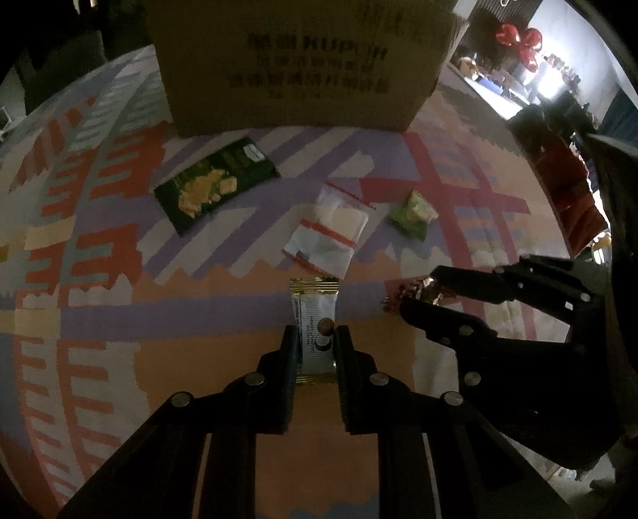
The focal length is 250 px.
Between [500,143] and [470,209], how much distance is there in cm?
22.3

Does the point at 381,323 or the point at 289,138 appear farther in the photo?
the point at 289,138

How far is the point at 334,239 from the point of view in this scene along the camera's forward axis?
0.517 feet

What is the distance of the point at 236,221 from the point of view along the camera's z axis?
0.160 metres

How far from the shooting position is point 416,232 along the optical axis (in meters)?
0.172

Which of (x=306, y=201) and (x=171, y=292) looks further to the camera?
(x=306, y=201)

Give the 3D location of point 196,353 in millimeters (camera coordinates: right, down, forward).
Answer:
(-72, 49, 129)

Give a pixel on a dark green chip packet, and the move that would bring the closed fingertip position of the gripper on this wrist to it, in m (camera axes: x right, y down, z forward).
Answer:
[215,187], offset (-0.070, -0.093, 0.023)

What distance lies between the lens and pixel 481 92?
35.7 centimetres

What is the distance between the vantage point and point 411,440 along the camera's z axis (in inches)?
1.97

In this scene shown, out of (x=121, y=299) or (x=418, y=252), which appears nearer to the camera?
(x=121, y=299)

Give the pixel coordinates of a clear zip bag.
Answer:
(327,235)

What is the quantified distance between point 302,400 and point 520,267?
15.8cm

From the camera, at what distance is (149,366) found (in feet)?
0.394

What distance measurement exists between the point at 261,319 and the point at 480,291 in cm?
13.5

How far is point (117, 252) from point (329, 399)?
0.595 ft

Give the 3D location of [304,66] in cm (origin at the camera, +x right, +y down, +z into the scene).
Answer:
(-0.9, -15.2, 13.5)

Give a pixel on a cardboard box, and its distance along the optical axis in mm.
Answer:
(299, 67), 136 mm

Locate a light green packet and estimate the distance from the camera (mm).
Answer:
(415,213), 172 mm

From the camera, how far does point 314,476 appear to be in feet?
0.377

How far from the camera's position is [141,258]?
0.140 m
